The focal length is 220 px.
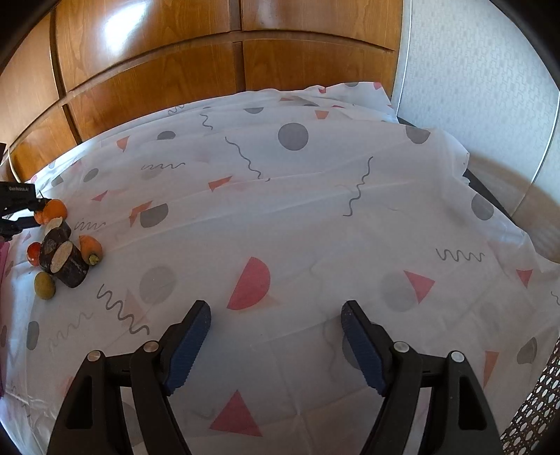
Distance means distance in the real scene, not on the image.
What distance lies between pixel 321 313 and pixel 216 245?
0.278 ft

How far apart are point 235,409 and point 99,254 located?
0.157 meters

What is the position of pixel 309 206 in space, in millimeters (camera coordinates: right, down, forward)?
(27, -30, 171)

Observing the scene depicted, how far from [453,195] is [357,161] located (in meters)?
0.116

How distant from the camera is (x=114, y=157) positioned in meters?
0.239

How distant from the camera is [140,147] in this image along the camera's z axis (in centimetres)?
24.6

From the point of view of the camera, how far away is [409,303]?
0.384 ft

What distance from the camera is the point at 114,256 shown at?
0.144m

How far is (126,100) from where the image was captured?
10.80 inches

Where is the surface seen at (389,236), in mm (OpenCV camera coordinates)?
(88, -6, 152)

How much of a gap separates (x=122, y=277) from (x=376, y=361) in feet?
0.556

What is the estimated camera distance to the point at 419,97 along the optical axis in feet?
1.080

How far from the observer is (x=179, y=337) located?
0.257 feet

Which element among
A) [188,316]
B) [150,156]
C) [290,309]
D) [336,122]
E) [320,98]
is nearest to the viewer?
[188,316]

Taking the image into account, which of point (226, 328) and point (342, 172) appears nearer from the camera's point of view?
point (226, 328)

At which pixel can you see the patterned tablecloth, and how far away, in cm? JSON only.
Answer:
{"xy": [315, 217], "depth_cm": 16.4}

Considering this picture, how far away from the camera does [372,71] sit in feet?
1.132

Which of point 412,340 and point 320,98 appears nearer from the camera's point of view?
point 412,340
